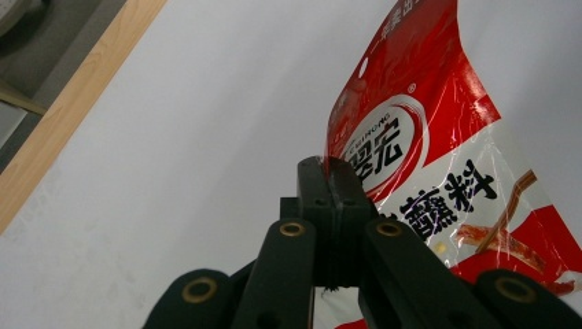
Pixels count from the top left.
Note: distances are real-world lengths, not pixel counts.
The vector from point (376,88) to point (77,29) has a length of 162 centimetres.
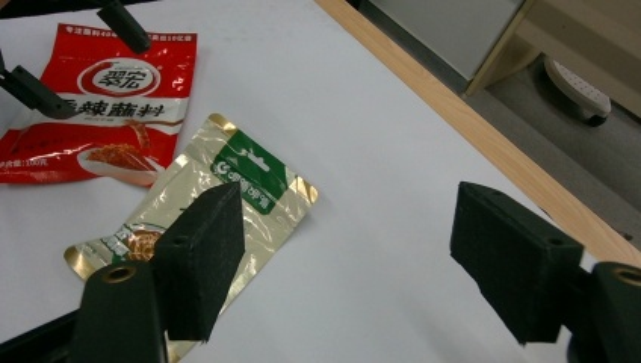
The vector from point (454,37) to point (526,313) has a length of 159 centimetres.
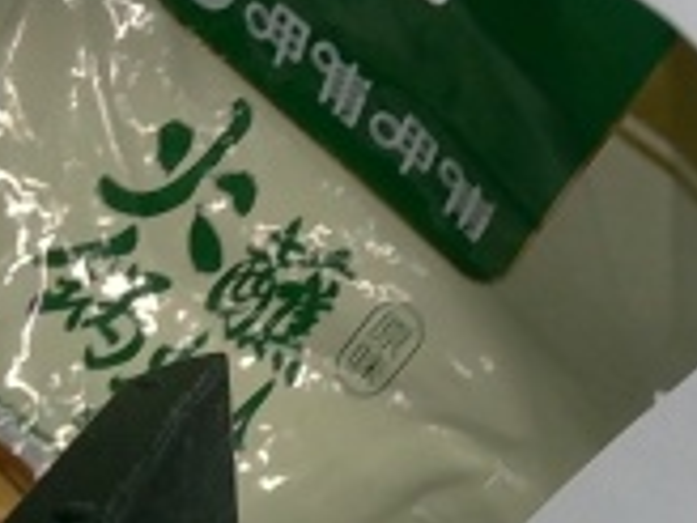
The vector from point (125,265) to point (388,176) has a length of 5 centimetres.
